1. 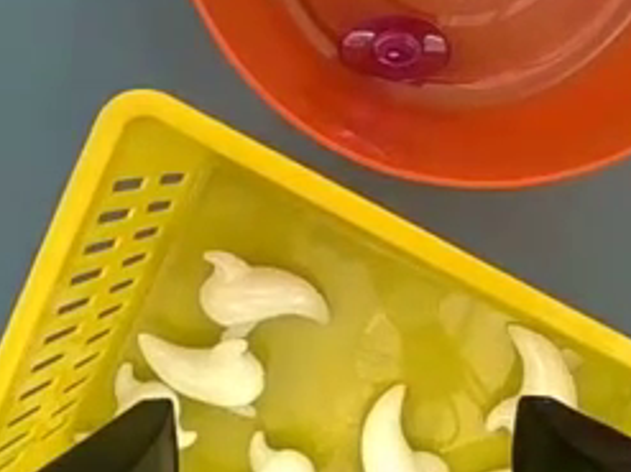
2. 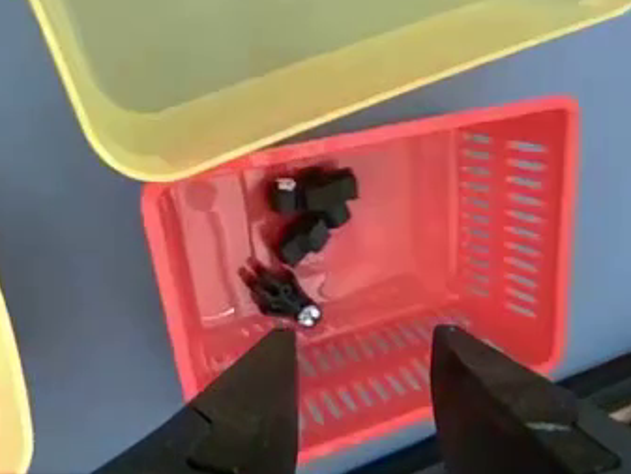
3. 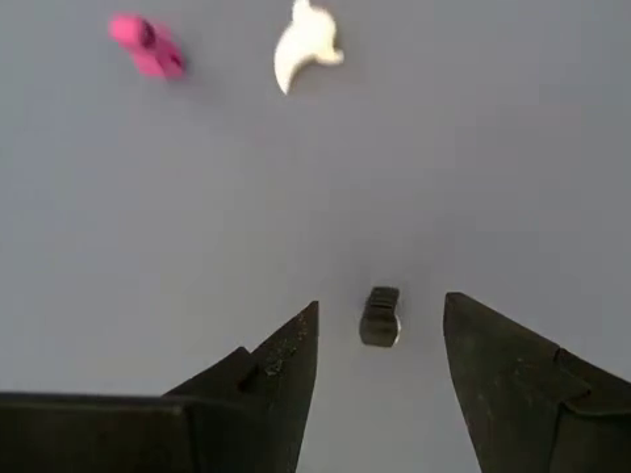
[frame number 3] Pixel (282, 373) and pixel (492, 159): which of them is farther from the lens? It's pixel (492, 159).
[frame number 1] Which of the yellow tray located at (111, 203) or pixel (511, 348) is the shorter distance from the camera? The yellow tray located at (111, 203) is closer to the camera.
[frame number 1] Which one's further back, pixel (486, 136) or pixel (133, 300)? Pixel (133, 300) is deeper.
